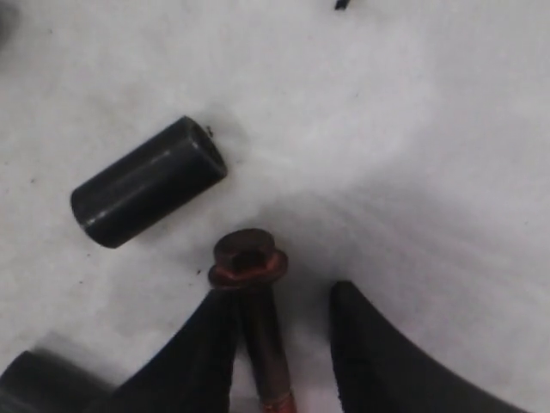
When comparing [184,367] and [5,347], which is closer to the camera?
[184,367]

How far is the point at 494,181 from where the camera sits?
113mm

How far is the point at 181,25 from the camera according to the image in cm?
10.2

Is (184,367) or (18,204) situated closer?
(184,367)

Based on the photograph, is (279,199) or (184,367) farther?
(279,199)

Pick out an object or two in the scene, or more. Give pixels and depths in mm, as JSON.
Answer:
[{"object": "copper bolt", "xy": [257, 300], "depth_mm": 106}, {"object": "loose black sleeve", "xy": [147, 181], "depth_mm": 94}]

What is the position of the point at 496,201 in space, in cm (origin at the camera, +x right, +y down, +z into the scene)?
(5.9, 0.4, 11.4)

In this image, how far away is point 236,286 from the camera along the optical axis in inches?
3.99

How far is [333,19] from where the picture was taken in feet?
0.34

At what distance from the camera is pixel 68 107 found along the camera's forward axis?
0.345 ft

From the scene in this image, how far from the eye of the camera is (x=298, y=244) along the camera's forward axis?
115 millimetres

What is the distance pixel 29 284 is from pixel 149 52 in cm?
7.0

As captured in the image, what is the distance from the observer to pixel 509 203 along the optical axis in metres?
0.11

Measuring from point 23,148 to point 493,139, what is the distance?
0.395 ft

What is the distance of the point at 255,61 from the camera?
0.341 ft

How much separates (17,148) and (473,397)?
113 millimetres

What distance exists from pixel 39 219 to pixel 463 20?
0.12 meters

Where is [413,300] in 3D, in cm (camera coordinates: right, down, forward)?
(3.8, 3.2, 11.9)
